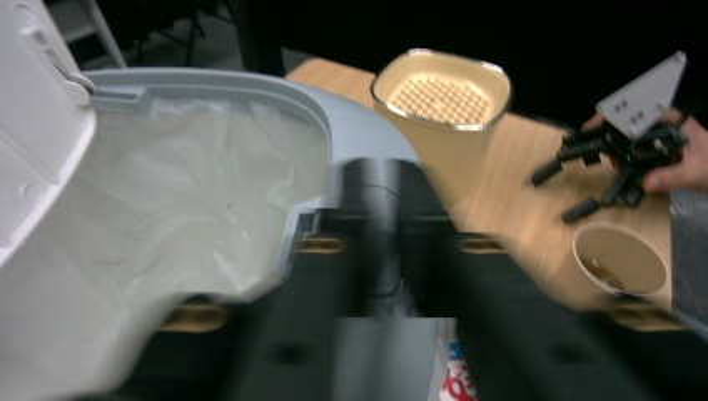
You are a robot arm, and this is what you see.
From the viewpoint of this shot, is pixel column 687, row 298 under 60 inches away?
Yes
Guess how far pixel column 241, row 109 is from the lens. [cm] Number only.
18.3
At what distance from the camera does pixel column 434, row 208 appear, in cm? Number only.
8.8
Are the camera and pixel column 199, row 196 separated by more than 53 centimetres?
No
